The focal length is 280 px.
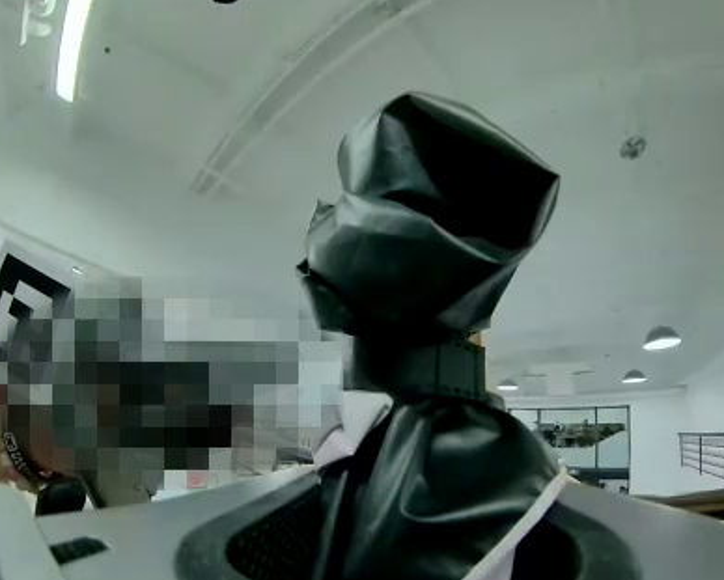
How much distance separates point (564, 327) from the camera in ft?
14.184

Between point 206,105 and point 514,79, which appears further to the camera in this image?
point 206,105

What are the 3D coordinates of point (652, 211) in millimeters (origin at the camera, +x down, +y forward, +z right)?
(-955, 2059, 3013)

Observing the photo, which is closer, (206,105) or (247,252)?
(206,105)

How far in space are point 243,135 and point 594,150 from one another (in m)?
3.187

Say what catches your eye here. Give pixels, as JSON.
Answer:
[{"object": "folded black umbrella", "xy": [430, 239]}]

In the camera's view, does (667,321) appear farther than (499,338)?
No

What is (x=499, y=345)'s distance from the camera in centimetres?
573.2

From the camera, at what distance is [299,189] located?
3181 millimetres

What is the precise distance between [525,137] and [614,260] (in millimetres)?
2138

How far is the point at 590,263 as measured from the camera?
3007mm

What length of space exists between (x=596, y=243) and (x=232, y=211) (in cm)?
449.1

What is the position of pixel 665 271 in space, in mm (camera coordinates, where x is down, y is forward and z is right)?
(-386, 2478, 3922)

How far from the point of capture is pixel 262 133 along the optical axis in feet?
8.073

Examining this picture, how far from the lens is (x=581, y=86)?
1.548m

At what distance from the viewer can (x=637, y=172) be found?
6.089 feet

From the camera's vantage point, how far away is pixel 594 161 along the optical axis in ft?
6.540

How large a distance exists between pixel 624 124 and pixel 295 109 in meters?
2.789
